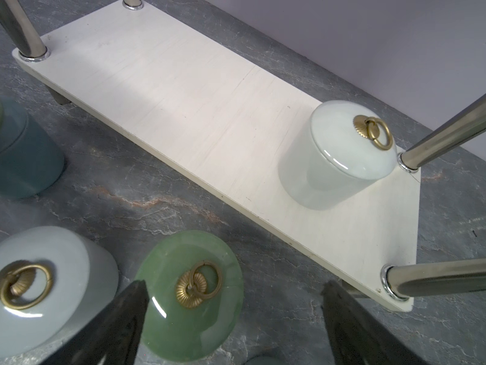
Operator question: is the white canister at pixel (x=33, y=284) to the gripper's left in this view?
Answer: yes
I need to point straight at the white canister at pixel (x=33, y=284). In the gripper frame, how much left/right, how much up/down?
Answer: 12.9 centimeters to the left / 2.9 centimeters down
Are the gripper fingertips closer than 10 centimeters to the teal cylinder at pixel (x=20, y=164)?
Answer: no
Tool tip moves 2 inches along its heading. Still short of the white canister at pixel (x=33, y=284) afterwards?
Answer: no
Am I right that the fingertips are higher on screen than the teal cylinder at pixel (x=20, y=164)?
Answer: no
